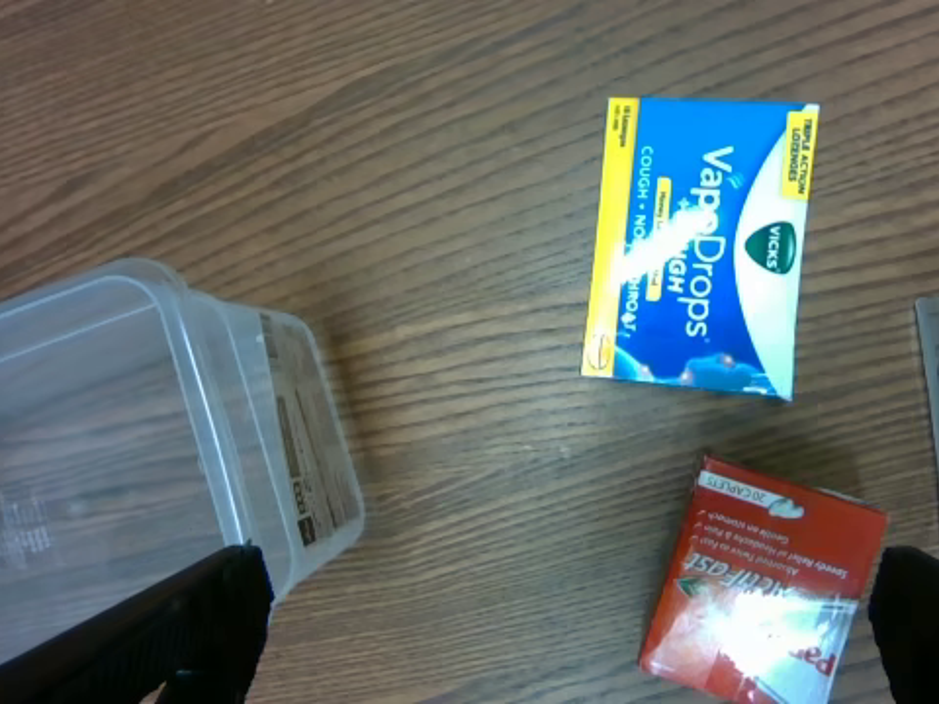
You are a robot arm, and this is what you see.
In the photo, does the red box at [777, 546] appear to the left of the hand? no
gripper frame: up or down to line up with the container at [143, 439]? down
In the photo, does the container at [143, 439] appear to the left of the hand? yes
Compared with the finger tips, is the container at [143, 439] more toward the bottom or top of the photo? top
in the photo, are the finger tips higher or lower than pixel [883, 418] lower
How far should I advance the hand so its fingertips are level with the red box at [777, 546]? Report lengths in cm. 11.2 cm
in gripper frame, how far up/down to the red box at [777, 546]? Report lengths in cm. 9.2 cm down
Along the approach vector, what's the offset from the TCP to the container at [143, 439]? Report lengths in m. 0.191 m
